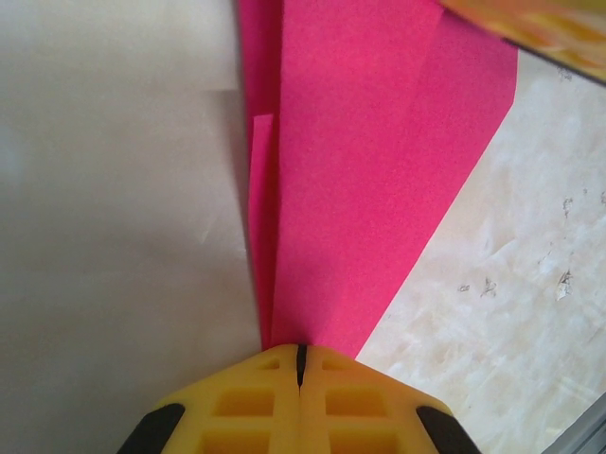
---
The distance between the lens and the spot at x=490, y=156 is 12.0 cm.
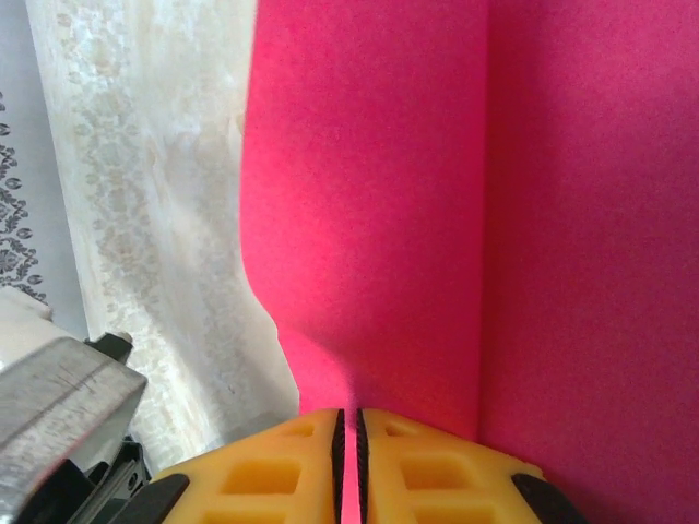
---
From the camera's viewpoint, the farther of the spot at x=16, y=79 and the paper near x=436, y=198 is the spot at x=16, y=79.
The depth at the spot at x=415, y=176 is 7.4 cm.
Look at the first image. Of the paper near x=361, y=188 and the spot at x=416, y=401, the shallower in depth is the spot at x=416, y=401.
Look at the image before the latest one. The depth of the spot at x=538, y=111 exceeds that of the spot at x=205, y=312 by 4.9 cm.
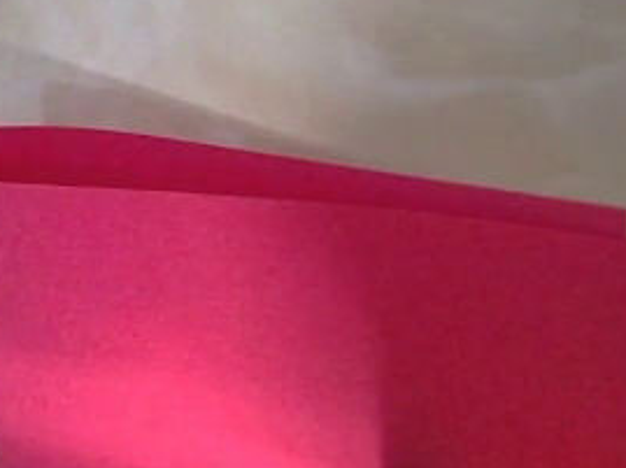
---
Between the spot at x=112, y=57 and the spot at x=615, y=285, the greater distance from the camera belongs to the spot at x=112, y=57.
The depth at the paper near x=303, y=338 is 9.2 cm.
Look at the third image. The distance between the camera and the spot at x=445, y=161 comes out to 7.4 cm.
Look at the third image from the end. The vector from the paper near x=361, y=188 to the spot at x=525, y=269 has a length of 10.0 cm.
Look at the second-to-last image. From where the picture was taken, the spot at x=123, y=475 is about 15.0 cm away.
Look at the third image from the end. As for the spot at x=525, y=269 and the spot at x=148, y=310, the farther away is the spot at x=525, y=269.
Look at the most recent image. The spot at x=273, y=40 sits 8.1 cm from the camera.
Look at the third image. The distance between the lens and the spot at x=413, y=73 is 7.3 cm.
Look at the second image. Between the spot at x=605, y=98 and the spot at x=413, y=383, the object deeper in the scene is the spot at x=413, y=383.
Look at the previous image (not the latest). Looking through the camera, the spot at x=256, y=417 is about 15.4 cm away.
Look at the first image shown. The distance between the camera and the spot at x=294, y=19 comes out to 6.9 cm.
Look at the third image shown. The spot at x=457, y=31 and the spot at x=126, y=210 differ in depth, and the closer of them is the spot at x=457, y=31.
